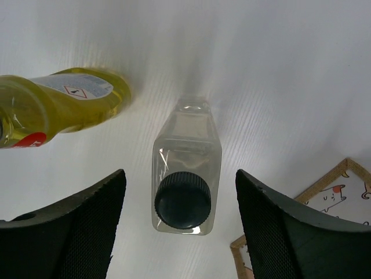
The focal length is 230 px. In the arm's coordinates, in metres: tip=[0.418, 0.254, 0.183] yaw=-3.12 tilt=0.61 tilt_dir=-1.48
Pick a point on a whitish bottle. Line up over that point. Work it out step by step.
Whitish bottle: at (186, 140)
Where the gripper would land: (179, 172)
Gap right in the image ~ 0.004 m
Gap up in the image ~ 0.021 m
Image right, in the arm's axes = (cos(yaw), sin(yaw)) = (cos(-3.12), sin(-3.12)) = (-1.000, -0.022)
Image up, in the arm's axes = (-sin(yaw), cos(yaw)) = (0.022, -1.000)
Move = gap right * image right + gap up * image up = 0.004 * (-1.000, -0.022) + 0.021 * (0.022, -1.000) = (-0.004, -0.021) m
Goal = tip + move = (0.418, 0.254) + (-0.004, -0.021) = (0.414, 0.233) m
Length of the move = sqrt((-0.004)**2 + (-0.021)**2) = 0.021 m
Already lined up (within 0.02 m)? 0.021 >= 0.02, so no
